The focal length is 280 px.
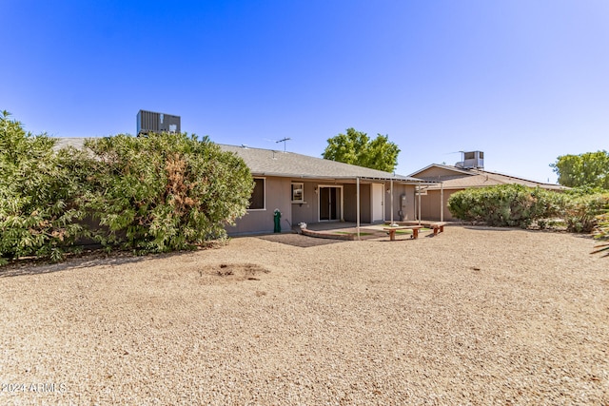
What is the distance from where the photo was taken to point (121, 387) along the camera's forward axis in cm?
236

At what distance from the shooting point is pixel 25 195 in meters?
6.52

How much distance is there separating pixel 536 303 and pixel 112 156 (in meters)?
9.73

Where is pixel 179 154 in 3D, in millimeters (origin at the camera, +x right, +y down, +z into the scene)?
(-3575, -1387, 8023)

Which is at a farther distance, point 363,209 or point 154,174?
point 363,209

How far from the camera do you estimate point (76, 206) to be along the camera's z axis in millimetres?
7453

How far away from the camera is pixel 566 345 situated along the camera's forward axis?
3072 mm

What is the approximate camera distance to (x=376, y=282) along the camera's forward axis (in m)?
5.40

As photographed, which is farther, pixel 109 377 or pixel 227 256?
pixel 227 256

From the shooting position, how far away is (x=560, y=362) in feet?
8.98

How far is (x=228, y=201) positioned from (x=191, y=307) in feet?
15.7

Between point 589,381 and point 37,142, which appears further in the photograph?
point 37,142

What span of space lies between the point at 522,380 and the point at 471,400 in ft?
2.15

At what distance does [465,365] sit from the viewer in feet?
8.80

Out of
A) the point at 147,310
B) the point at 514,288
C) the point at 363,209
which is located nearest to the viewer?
the point at 147,310

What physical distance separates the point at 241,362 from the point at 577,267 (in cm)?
799

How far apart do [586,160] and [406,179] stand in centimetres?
4237

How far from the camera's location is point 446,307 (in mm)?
4141

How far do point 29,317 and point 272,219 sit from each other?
28.9ft

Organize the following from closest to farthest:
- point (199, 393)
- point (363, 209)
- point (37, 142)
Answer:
point (199, 393) → point (37, 142) → point (363, 209)

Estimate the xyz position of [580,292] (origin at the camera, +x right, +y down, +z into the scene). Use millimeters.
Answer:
(4807, 1555, 4883)

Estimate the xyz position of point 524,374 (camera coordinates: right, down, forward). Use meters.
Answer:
(2.01, 1.56, 2.56)

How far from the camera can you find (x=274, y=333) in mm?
3348
